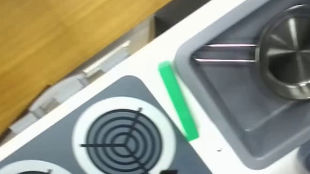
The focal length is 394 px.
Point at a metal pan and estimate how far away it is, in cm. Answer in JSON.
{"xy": [301, 52], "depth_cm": 50.6}
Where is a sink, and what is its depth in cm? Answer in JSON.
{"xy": [240, 119], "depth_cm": 53.3}
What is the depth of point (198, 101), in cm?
45.2
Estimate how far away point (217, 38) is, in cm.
48.2
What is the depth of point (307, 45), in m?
0.503
